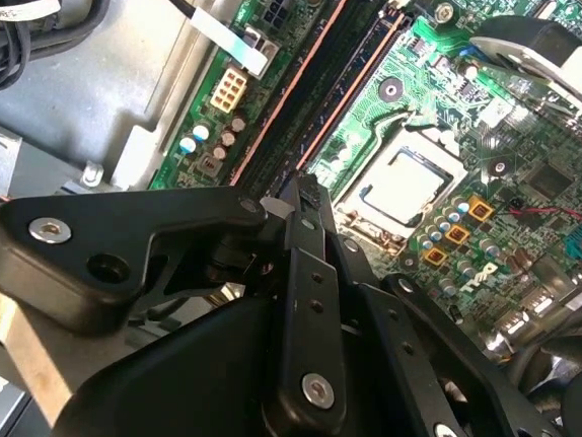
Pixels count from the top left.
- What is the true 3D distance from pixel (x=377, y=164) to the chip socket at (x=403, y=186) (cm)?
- 1.9 centimetres
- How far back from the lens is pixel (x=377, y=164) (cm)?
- 21.2 centimetres
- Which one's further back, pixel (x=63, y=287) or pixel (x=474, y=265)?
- pixel (x=474, y=265)
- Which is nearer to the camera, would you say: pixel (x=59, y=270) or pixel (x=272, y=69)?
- pixel (x=59, y=270)
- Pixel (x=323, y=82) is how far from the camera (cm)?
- 19.0 centimetres
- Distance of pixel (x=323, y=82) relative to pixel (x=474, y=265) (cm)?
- 14.8 centimetres
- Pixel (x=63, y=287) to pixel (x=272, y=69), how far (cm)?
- 15.3 centimetres
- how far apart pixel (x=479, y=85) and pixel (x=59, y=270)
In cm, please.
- 19.8 centimetres
